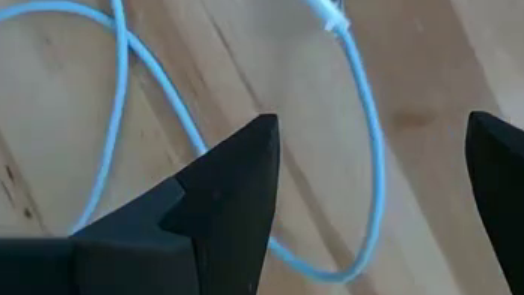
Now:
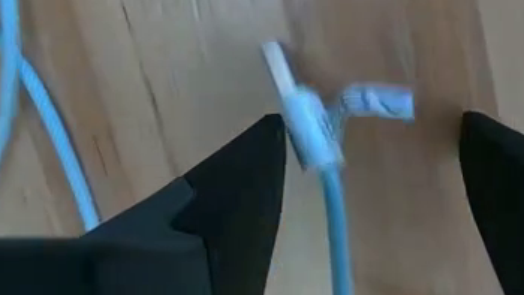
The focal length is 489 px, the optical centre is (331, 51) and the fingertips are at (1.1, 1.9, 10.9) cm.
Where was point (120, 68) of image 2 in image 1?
[194, 18]
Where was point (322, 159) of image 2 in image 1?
[334, 20]
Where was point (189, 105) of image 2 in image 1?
[245, 30]
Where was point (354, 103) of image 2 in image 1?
out of view
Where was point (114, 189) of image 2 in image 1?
[205, 111]
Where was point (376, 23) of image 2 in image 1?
out of view
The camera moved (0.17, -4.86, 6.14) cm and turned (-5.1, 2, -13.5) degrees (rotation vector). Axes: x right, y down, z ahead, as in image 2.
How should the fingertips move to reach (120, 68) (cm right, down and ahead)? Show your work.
In image 1: (194, 18)
Lens distortion: small
Corrected for the turn = (194, 18) rotated by (5.1, -2, 13.5) degrees = (191, -60)
Shift in y = -60 - 68 = -128 px
Pixels from centre = -60 - 51 = -111 px
Depth = (focal length * move down - pixels from centre * move ahead) / shift = (489 * (-4.86) - (-111) * 6.14) / (-128) = (-2376.54 - (-681.54)) / (-128) = -1695 / (-128) = 13.2 cm
Right of the camera = (x - centre x) * depth / focal length = (120 - 331) * 13.2 / 489 = -5.7 cm
Down from the camera = (y - centre y) * depth / focal length = (68 - 51) * 13.2 / 489 = 0.5 cm
From the fingertips = (right, down, depth) - fingertips = (-5.7, 0.5, 13.2) - (1.1, 1.9, 10.9) = (-6.8, -1.4, 2.3) cm
Between the fingers? no
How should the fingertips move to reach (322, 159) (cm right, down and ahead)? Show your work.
In image 1: (334, 20)
Lens distortion: small
Corrected for the turn = (334, 20) rotated by (5.1, -2, 13.5) degrees = (329, -24)
Shift in y = -24 - 159 = -183 px
Pixels from centre = -24 - 51 = -75 px
Depth = (focal length * move down - pixels from centre * move ahead) / shift = (489 * (-4.86) - (-75) * 6.14) / (-183) = (-2376.54 - (-460.5)) / (-183) = -1916.04 / (-183) = 10.5 cm
Right of the camera = (x - centre x) * depth / focal length = (322 - 331) * 10.5 / 489 = -0.2 cm
Down from the camera = (y - centre y) * depth / focal length = (159 - 51) * 10.5 / 489 = 2.3 cm
From the fingertips = (right, down, depth) - fingertips = (-0.2, 2.3, 10.5) - (1.1, 1.9, 10.9) = (-1.3, 0.4, -0.4) cm
Between the fingers? yes
